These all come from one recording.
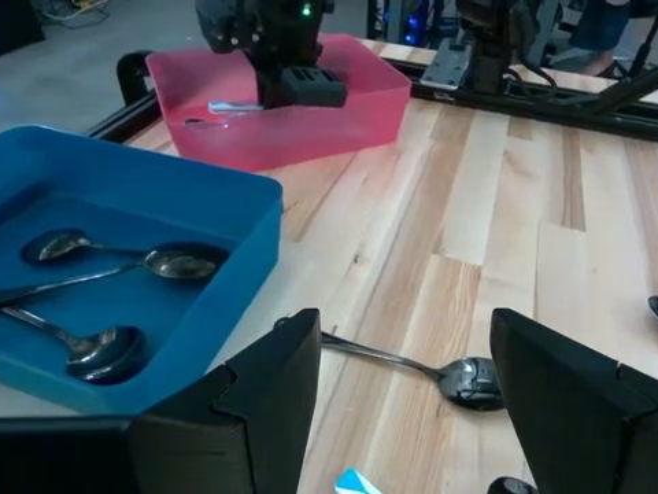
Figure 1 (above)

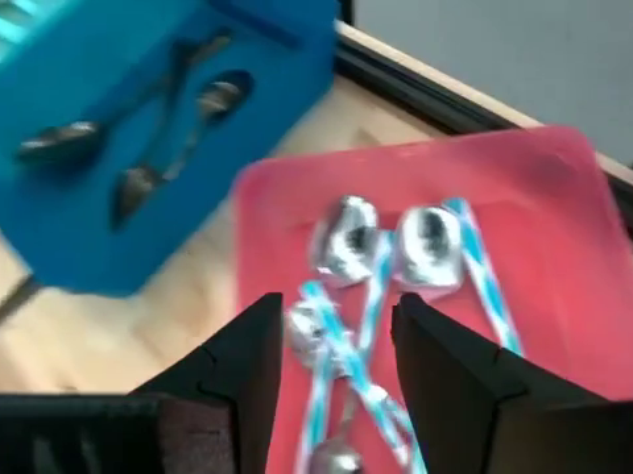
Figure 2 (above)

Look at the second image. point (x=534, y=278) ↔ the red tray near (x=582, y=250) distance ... 3.3cm.
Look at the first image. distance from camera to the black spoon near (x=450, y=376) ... 28.0cm.
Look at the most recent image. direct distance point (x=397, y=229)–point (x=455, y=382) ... 20.0cm.
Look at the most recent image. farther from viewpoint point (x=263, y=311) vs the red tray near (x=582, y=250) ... The red tray near (x=582, y=250).
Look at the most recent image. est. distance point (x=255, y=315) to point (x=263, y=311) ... 0.2cm.
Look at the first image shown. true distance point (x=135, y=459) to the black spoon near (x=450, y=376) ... 26.9cm.
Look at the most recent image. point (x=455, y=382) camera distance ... 7.2cm.
